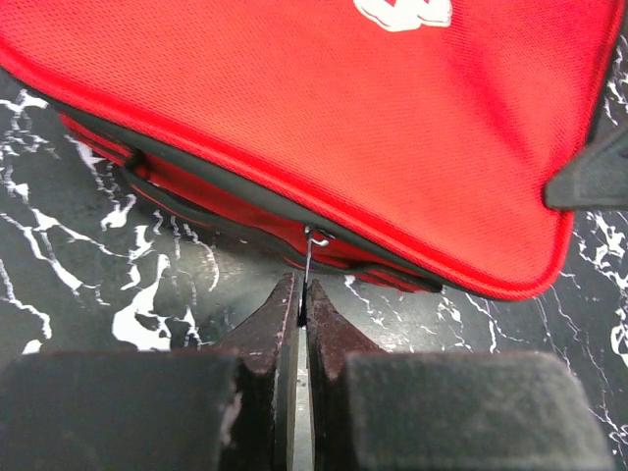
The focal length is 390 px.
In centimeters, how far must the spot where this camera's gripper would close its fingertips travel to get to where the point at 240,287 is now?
8.2

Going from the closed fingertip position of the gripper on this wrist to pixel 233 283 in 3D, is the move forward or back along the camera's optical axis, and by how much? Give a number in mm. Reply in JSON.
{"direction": "forward", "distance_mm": 72}

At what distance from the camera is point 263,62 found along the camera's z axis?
5.00 inches

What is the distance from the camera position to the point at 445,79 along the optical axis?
163 mm

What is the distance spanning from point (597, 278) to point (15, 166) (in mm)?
399

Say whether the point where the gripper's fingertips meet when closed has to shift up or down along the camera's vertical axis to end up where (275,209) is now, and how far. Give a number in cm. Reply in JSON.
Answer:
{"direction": "up", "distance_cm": 2.8}

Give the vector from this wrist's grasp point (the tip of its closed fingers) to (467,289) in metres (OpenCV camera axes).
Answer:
(0.069, 0.003, 0.010)

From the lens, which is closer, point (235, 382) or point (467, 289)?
point (235, 382)

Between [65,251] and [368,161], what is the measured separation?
0.538 ft

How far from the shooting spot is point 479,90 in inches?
6.78

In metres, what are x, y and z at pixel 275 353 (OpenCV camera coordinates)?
(-0.006, 0.023, 0.077)

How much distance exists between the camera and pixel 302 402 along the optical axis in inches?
8.78

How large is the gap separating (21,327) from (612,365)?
394mm

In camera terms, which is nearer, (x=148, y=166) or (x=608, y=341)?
(x=148, y=166)

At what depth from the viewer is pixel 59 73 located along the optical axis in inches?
4.02

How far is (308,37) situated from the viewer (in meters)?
0.14

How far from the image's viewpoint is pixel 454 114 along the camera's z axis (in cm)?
16.3

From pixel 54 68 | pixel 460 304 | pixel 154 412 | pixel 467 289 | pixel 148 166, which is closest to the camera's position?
pixel 154 412

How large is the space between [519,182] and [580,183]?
0.03 meters

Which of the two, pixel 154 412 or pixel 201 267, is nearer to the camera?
pixel 154 412

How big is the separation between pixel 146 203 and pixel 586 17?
257mm

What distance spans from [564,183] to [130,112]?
0.18 m

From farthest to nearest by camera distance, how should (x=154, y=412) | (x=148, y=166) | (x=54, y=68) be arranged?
(x=148, y=166) → (x=54, y=68) → (x=154, y=412)

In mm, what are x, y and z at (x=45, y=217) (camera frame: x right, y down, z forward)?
(-137, -11, 199)

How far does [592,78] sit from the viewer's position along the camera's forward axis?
7.78 inches

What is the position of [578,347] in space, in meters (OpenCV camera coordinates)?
(0.203, 0.082, 0.284)

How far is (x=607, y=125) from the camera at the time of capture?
0.33 m
